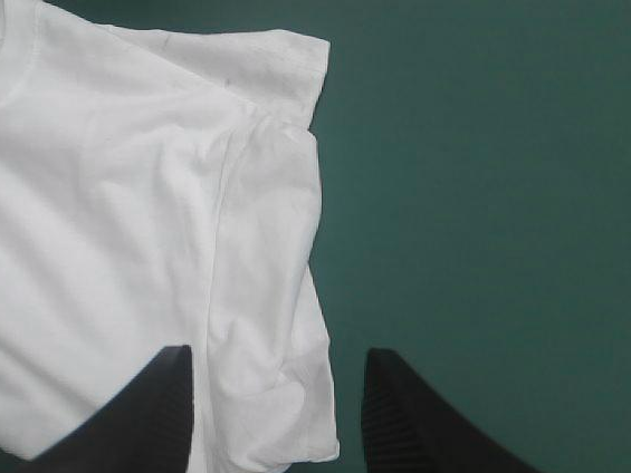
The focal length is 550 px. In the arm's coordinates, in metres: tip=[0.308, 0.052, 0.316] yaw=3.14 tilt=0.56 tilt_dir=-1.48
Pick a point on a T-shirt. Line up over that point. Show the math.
T-shirt: pixel (118, 181)
Where the gripper would land: (291, 362)
Gap right in the picture ≈ -0.117 m
Gap up in the picture ≈ 0.116 m
Picture right, in the arm's axes = (cos(yaw), sin(yaw)) = (cos(3.14), sin(3.14)) = (-1.000, 0.002)
Picture up, in the arm's axes = (-sin(yaw), cos(yaw)) = (-0.002, -1.000)
Move = gap right · picture right + gap up · picture up = -0.117 · (-1.000, 0.002) + 0.116 · (-0.002, -1.000) = (0.117, -0.116) m
Goal = tip + move = (0.308, 0.052) + (0.117, -0.116) = (0.425, -0.064) m
Length of the move = √(0.117² + (-0.116)²) = 0.165 m
Lined up already (within 0.02 m)? 0.165 ≥ 0.02, so no
